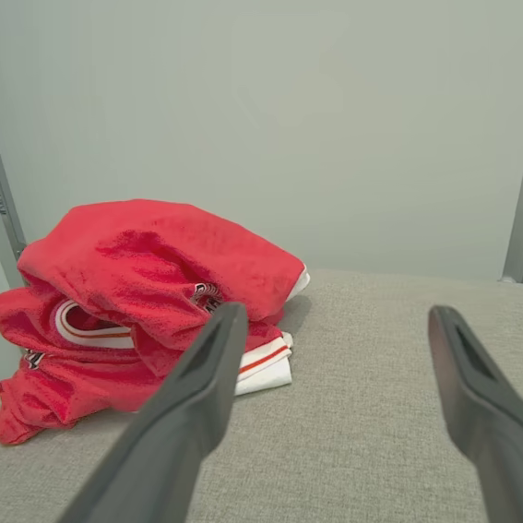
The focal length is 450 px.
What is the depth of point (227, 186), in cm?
79.9
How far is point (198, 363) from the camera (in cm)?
8.7
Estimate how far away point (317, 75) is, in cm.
69.2
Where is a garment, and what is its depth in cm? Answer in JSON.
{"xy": [136, 301], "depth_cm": 26.8}
